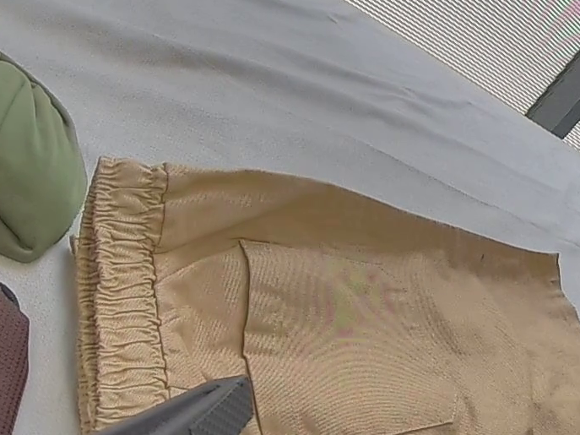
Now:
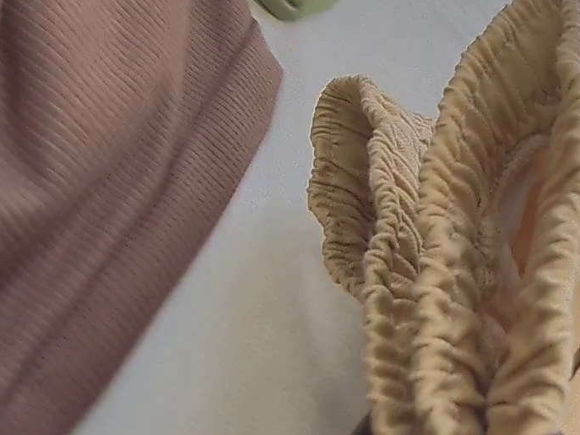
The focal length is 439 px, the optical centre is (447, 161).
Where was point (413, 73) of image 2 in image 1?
hidden
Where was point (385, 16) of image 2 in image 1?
hidden
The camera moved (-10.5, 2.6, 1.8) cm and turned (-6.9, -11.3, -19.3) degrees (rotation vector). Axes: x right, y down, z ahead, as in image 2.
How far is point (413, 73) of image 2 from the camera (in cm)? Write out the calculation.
Same point in image 1: hidden, so can't triangulate
Estimated depth ~ 24.6 cm
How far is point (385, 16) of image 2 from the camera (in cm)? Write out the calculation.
Same point in image 1: hidden, so can't triangulate
Estimated depth ~ 25.1 cm
